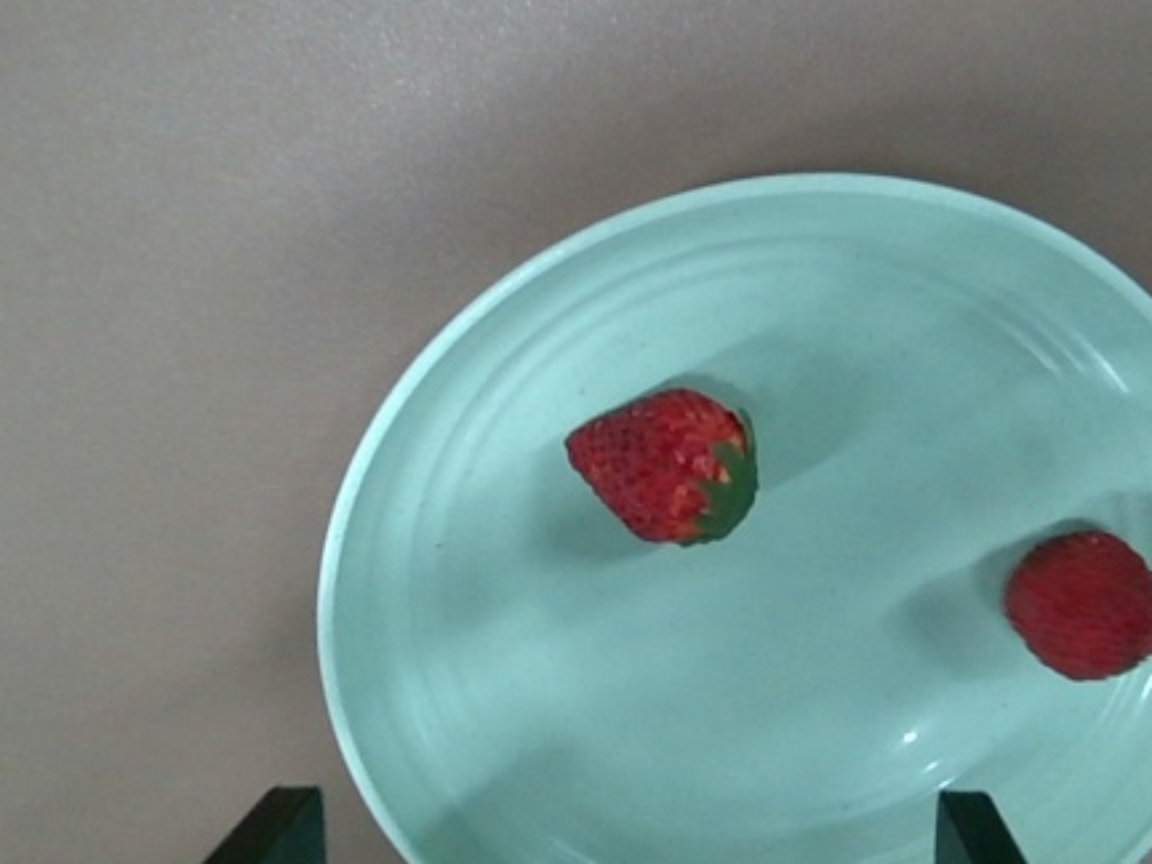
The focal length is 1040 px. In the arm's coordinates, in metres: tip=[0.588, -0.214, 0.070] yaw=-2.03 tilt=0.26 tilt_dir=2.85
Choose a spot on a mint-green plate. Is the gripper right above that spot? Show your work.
Mint-green plate: pixel (665, 758)
Where the gripper would land: (636, 590)
Gap right in the picture ≈ 0.004 m
Gap up in the picture ≈ -0.045 m
Picture right, in the arm's axes = (cos(yaw), sin(yaw)) = (cos(-2.03), sin(-2.03)) = (-0.443, -0.896)
Picture up, in the arm's axes = (-sin(yaw), cos(yaw)) = (0.896, -0.443)
Move = gap right × picture right + gap up × picture up = 0.004 × (-0.443, -0.896) + (-0.045) × (0.896, -0.443) = (-0.042, 0.016) m
Target = tip + move = (0.588, -0.214) + (-0.042, 0.016) = (0.546, -0.198) m
Length of the move = √((-0.042)² + 0.016²) = 0.045 m
Lined up (within 0.02 m)? 0.045 ≥ 0.02, so no
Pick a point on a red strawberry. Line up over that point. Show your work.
Red strawberry: pixel (670, 462)
Where the gripper would land: (636, 590)
Gap right in the picture ≈ 0.008 m
Gap up in the picture ≈ 0.041 m
Picture right, in the arm's axes = (cos(yaw), sin(yaw)) = (cos(-2.03), sin(-2.03)) = (-0.443, -0.896)
Picture up, in the arm's axes = (-sin(yaw), cos(yaw)) = (0.896, -0.443)
Move = gap right × picture right + gap up × picture up = 0.008 × (-0.443, -0.896) + 0.041 × (0.896, -0.443) = (0.033, -0.025) m
Target = tip + move = (0.588, -0.214) + (0.033, -0.025) = (0.621, -0.239) m
Length of the move = √(0.033² + (-0.025)²) = 0.041 m
Already lined up (within 0.02 m)? 0.041 ≥ 0.02, so no
